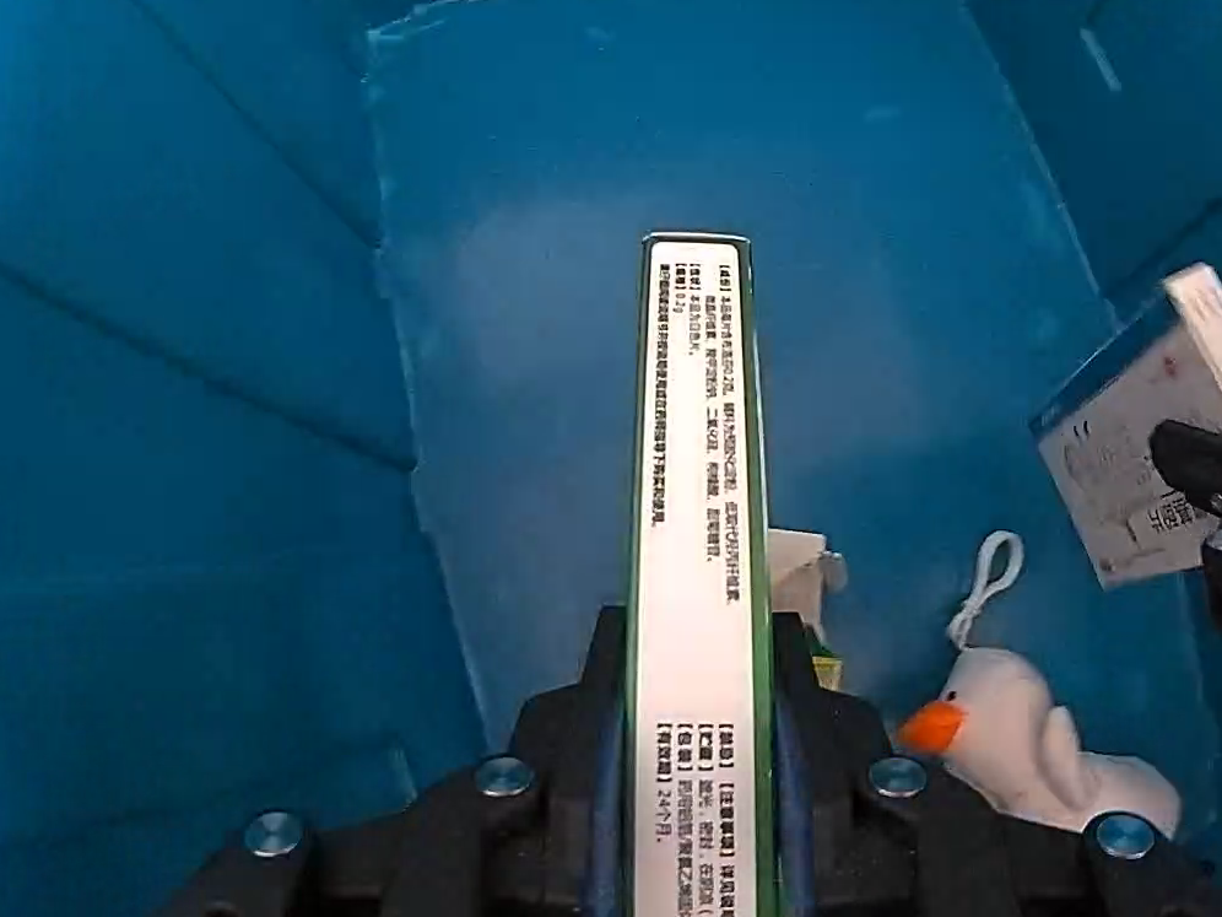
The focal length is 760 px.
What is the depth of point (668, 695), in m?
0.099
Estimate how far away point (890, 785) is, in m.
0.079
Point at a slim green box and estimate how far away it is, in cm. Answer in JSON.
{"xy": [704, 467], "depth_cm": 11.7}
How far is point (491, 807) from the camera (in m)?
0.075
